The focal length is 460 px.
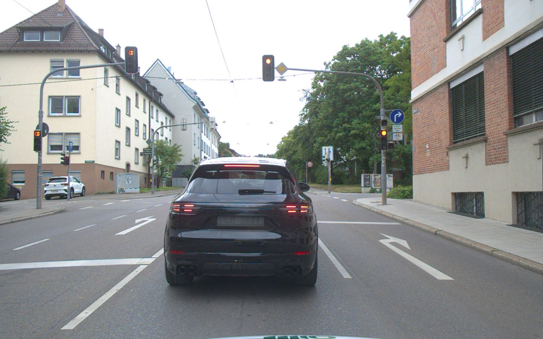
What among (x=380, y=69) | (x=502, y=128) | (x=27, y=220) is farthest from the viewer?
(x=380, y=69)

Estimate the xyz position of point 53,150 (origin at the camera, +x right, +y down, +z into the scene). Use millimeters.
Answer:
(-18011, -1229, 36917)

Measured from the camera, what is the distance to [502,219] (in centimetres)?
1262

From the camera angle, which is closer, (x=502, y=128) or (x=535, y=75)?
(x=535, y=75)

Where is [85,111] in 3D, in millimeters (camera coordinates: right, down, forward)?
(-15404, -4302, 37008)

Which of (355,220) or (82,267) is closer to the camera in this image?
(82,267)

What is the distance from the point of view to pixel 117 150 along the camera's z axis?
41998 mm

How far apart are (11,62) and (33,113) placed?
4368 millimetres

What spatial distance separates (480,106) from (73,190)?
28.2 meters

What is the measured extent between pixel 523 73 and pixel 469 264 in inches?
256

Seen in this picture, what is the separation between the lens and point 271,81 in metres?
19.3

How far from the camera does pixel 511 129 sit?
1192 centimetres

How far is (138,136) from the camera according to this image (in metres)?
49.2

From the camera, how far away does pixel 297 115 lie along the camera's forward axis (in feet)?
208

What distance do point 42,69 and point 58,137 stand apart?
546cm

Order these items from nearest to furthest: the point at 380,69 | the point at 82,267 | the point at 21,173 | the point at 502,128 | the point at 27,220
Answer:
the point at 82,267, the point at 502,128, the point at 27,220, the point at 21,173, the point at 380,69

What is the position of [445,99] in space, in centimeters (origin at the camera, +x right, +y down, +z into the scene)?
(614, -232, 1651)

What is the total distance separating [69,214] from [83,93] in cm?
2188

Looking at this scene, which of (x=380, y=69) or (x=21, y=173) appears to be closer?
(x=21, y=173)

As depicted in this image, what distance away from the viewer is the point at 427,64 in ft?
60.1

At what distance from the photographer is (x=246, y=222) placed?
5.33 metres

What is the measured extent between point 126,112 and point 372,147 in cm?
2404

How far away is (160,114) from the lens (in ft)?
199
